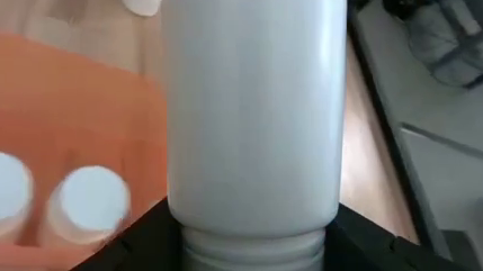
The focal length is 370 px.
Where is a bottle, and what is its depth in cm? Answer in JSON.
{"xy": [255, 21], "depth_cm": 7.0}
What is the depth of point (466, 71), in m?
3.394
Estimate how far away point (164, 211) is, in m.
0.089
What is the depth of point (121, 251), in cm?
6.8
